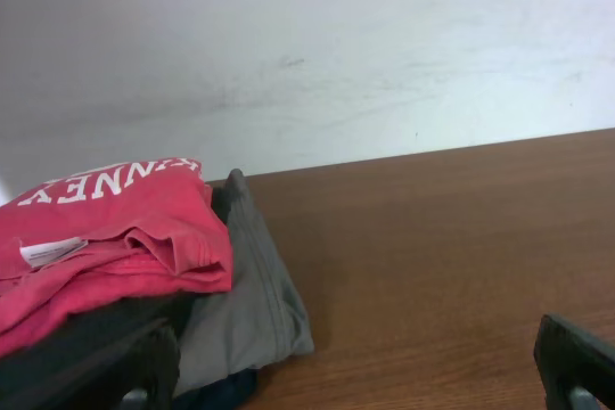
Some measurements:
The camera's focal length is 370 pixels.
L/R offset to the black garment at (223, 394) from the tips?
92 millimeters to the left, approximately.
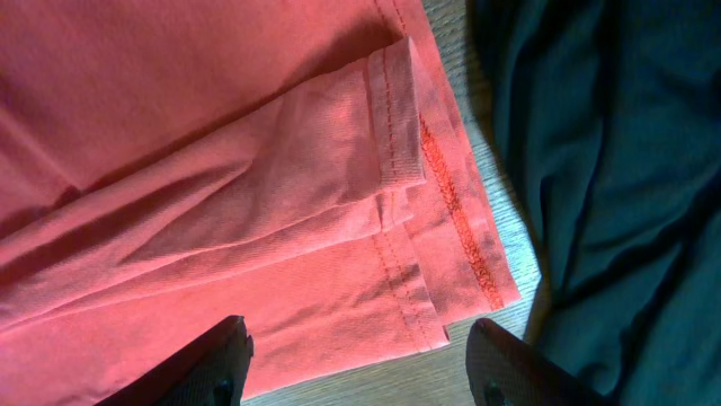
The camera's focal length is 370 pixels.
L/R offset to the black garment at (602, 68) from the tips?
82 millimeters to the right, approximately.
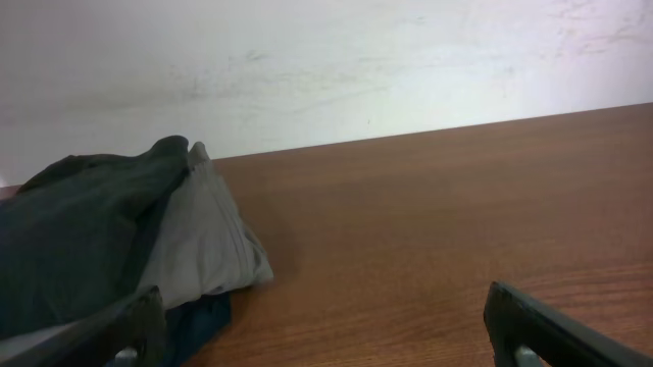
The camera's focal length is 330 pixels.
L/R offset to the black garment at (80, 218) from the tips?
176 millimeters to the left, approximately.
